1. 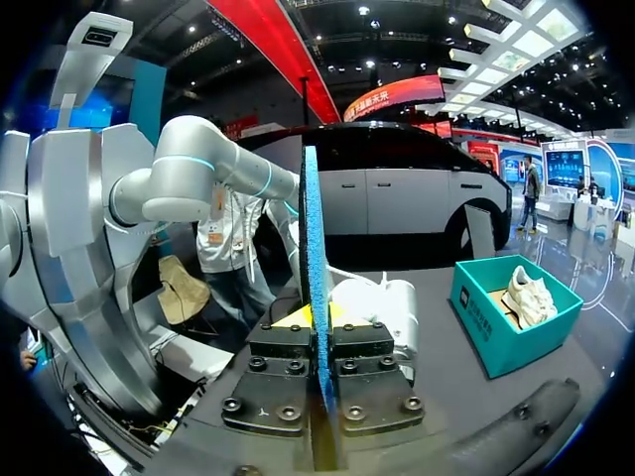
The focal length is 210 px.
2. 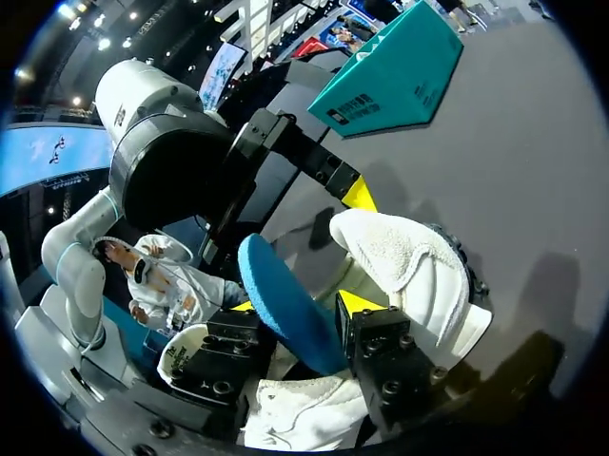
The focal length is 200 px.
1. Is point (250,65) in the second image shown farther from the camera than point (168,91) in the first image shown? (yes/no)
Yes
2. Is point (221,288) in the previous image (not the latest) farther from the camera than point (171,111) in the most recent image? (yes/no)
Yes
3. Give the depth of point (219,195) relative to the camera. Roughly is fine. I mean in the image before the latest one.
1.1 meters
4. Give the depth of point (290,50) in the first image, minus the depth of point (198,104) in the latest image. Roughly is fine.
3.4 meters
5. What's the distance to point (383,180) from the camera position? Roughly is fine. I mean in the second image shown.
0.3 meters
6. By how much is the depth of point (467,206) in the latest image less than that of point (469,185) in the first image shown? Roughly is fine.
2.0 meters
